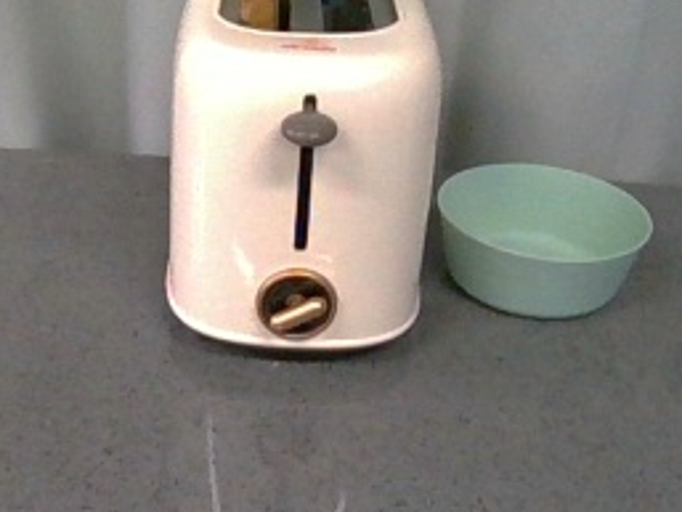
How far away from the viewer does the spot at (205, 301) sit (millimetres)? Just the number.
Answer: 532
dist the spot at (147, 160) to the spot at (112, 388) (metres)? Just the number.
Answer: 0.291
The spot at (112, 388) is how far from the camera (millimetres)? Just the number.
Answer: 521
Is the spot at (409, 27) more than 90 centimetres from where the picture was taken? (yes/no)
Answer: No.
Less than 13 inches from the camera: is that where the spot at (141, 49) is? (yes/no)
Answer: No.
